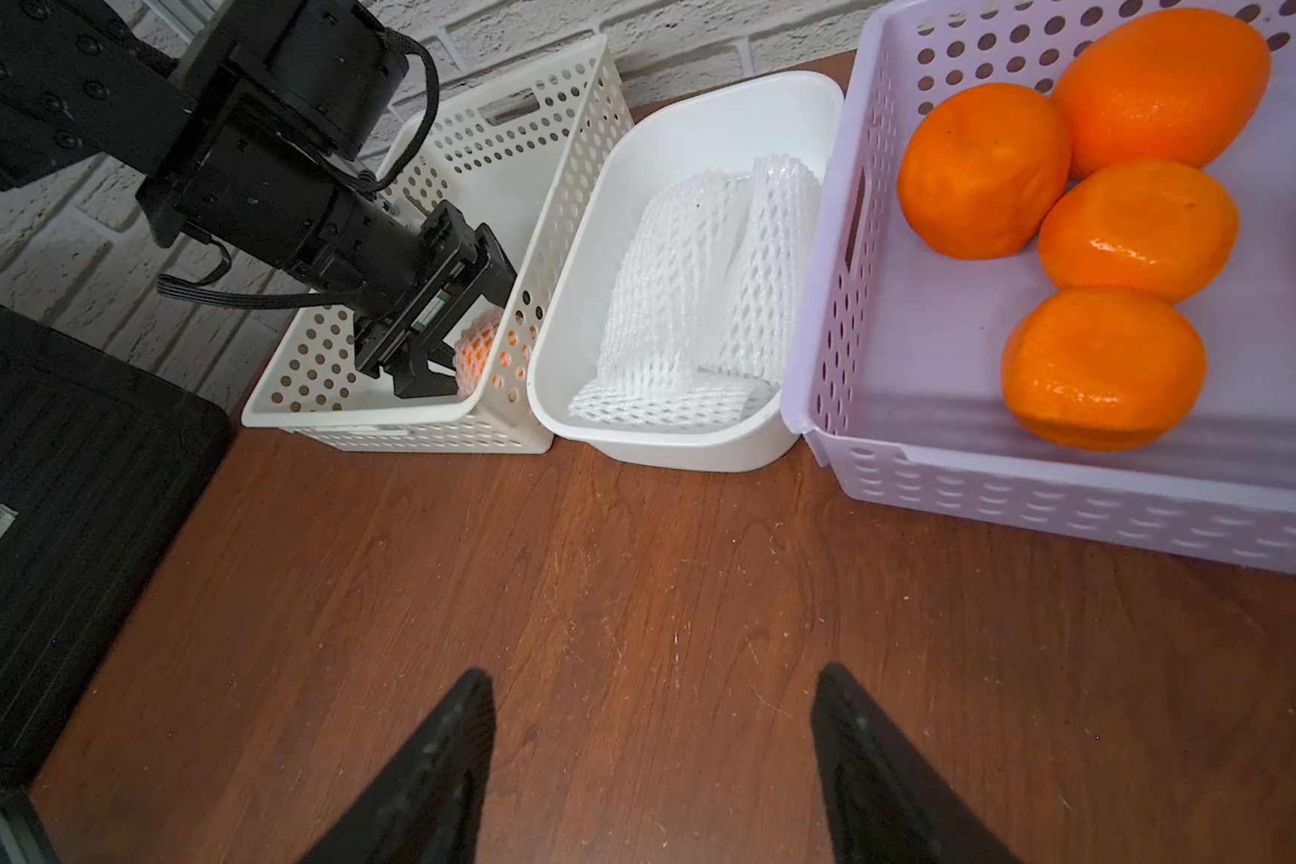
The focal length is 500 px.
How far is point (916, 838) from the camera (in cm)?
6.0
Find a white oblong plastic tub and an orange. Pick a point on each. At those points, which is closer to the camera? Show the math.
White oblong plastic tub: pixel (777, 115), depth ≈ 33.6 cm
Orange: pixel (987, 156), depth ≈ 22.6 cm
Depths: 22.6 < 33.6
Closer: orange
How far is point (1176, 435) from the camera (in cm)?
20.4
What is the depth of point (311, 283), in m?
0.290
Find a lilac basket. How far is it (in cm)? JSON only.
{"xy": [887, 324], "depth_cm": 27.7}
